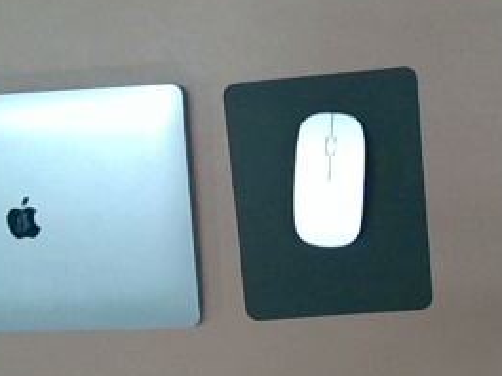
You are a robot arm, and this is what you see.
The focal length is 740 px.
Q: If the photo is rotated 90 degrees clockwise, which ends up farther left: the silver laptop or the white mouse?
A: the silver laptop
Q: Which would need the larger protective sleeve, the white mouse or the silver laptop?
A: the silver laptop
Q: Would pulling the silver laptop toward the white mouse mean dragging it to the left in the image?
A: no
Q: Suppose a gap were cut just big enough for the silver laptop to drop through. Could the white mouse be dropped through it?
A: yes
Q: If the photo is flipped horizontally, on which side of the white mouse would the silver laptop appear: right or left?
A: right
